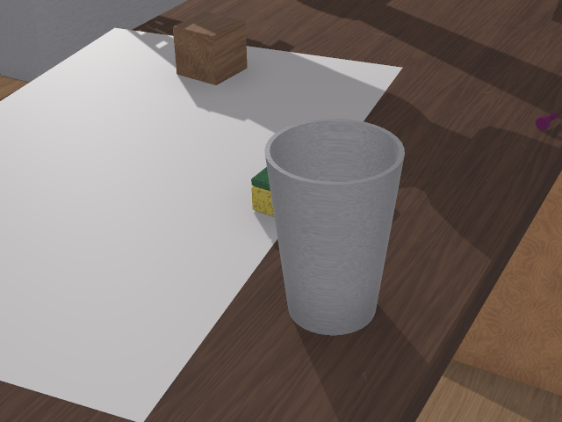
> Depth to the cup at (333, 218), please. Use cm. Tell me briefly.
Around 49.3 cm.
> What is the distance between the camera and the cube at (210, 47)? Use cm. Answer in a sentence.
I'd estimate 85.2 cm.
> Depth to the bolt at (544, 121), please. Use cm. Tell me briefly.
Close to 77.2 cm.
